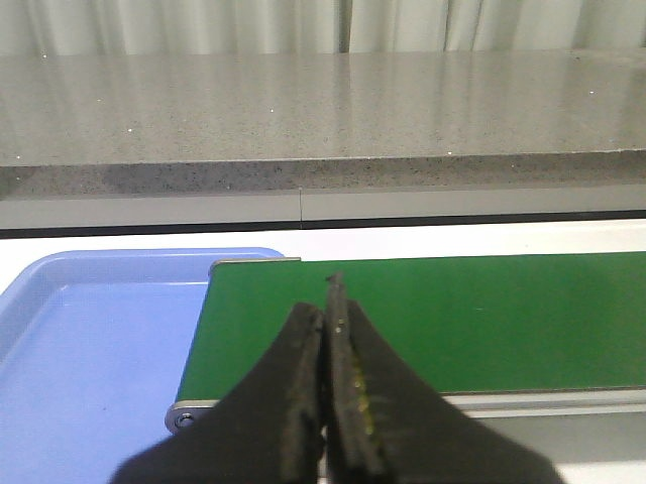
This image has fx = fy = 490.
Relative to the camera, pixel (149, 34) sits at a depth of 108 centimetres.
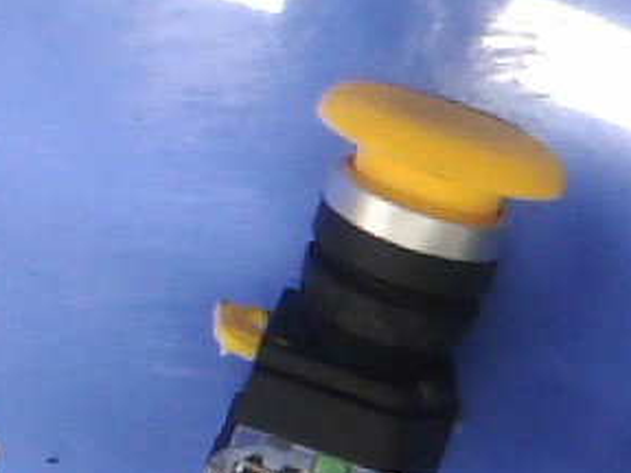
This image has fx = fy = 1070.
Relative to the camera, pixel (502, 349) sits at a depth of 19 centimetres.
